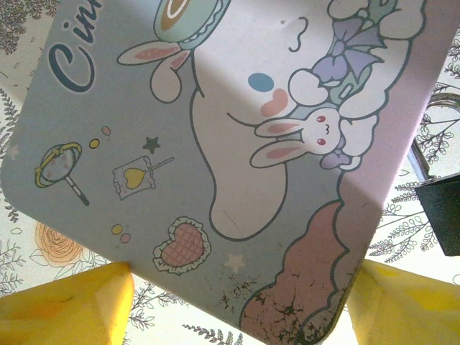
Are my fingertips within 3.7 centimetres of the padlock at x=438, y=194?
No
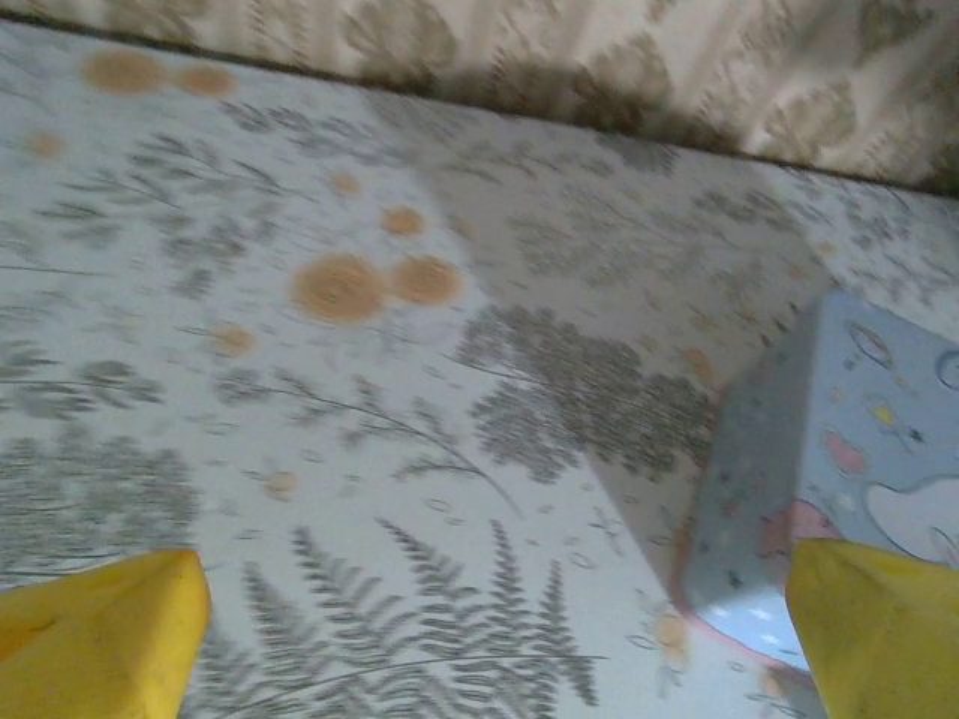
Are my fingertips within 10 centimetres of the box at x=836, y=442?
No
